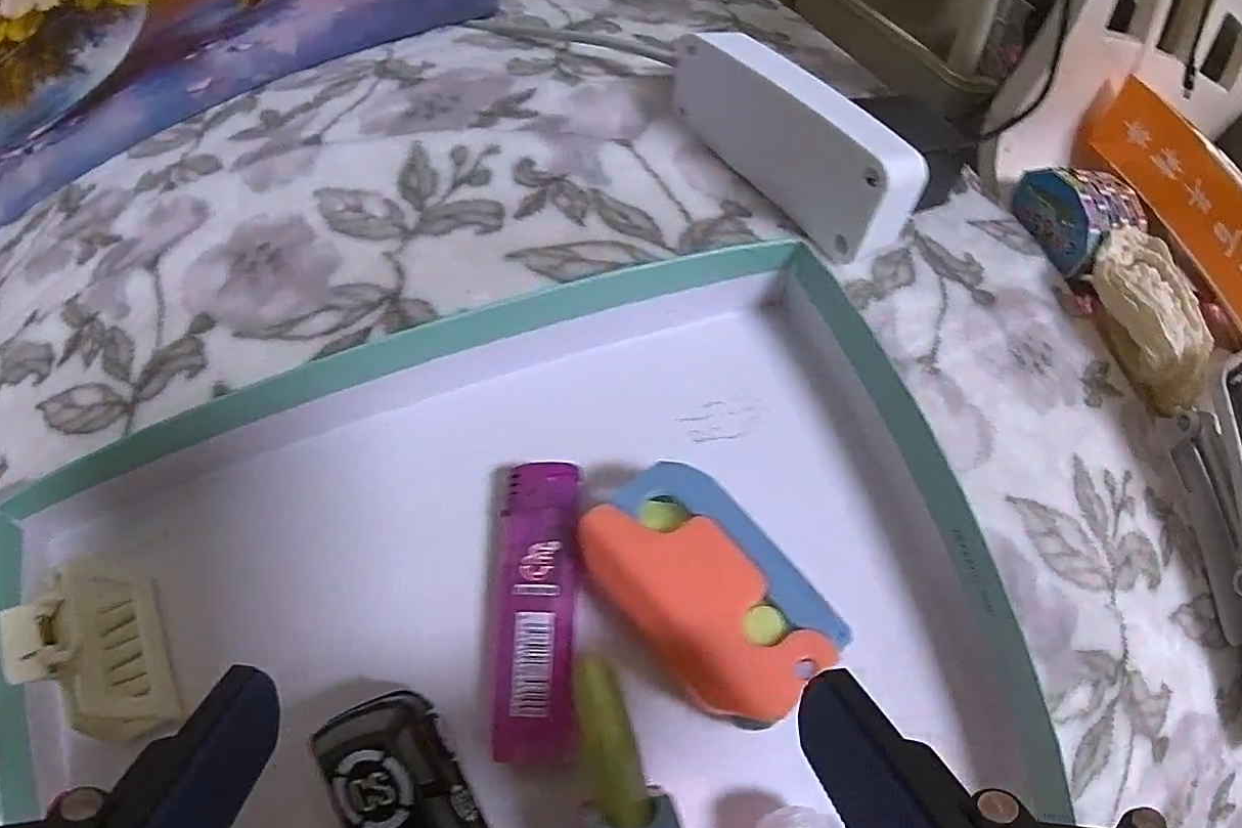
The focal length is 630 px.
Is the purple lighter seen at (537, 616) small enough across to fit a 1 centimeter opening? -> No.
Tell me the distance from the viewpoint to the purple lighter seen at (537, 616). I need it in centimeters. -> 15.0
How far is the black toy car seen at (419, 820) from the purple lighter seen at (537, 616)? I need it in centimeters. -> 5.6
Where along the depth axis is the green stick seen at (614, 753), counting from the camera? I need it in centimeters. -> 11.7
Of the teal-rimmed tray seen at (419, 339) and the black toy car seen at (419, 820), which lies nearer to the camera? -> black toy car
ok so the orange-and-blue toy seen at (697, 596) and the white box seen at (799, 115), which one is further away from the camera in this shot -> white box
